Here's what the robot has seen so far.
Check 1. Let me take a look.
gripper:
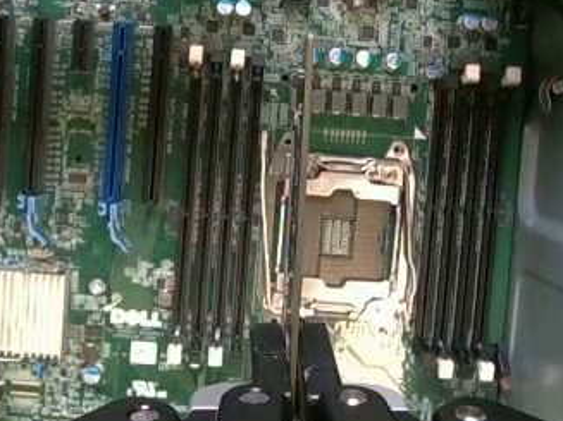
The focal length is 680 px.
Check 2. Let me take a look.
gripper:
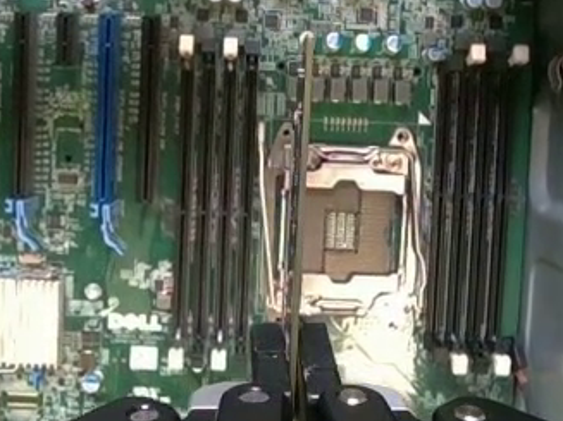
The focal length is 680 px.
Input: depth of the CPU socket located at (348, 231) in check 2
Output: around 33.5 centimeters
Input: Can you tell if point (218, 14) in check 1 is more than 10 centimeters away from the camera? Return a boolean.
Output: true
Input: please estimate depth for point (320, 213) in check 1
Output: around 34.8 centimeters
